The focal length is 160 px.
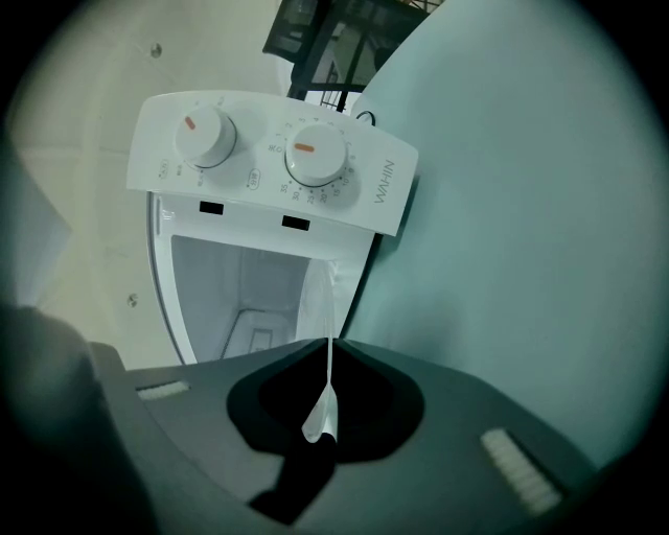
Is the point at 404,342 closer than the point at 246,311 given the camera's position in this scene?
Yes

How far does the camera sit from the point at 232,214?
123 millimetres

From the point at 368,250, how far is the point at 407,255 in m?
0.042

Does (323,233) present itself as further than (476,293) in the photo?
Yes

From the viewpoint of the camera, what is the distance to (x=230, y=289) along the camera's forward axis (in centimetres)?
38.9

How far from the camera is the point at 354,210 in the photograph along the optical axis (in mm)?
125

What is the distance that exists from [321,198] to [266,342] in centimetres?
41.3

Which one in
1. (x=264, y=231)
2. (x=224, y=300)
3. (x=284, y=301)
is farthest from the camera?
(x=284, y=301)

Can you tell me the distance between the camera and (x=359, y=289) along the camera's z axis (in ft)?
0.649

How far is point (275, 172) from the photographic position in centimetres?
11.2

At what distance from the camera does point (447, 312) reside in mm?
82

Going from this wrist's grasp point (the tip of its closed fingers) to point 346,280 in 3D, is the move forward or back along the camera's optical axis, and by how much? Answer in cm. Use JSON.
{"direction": "forward", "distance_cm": 6.5}

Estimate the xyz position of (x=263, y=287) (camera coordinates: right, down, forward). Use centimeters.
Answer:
(-20.2, 7.2, 44.7)

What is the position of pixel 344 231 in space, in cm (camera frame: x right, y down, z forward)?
(1.2, -3.1, 14.9)

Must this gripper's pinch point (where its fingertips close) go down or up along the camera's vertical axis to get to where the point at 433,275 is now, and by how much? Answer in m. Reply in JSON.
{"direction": "up", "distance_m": 0.045}

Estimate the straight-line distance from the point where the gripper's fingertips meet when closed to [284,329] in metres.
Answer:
0.380

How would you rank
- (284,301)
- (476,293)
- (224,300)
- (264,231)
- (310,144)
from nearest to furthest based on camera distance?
(476,293)
(310,144)
(264,231)
(224,300)
(284,301)

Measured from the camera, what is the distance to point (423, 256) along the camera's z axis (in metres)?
0.110

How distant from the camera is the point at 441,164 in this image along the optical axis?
98mm

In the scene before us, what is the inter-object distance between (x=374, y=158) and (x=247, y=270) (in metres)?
0.420

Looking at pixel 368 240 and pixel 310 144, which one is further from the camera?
pixel 368 240

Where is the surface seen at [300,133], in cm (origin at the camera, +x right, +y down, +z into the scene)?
(-2.3, -9.6, 9.6)

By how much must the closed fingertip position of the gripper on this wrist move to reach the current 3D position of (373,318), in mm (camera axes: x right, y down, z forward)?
(51, 4, 52)

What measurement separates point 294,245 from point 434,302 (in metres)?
0.126

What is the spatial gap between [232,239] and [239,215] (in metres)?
0.023

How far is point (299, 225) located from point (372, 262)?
9.1 centimetres

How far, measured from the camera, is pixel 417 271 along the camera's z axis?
0.375 ft
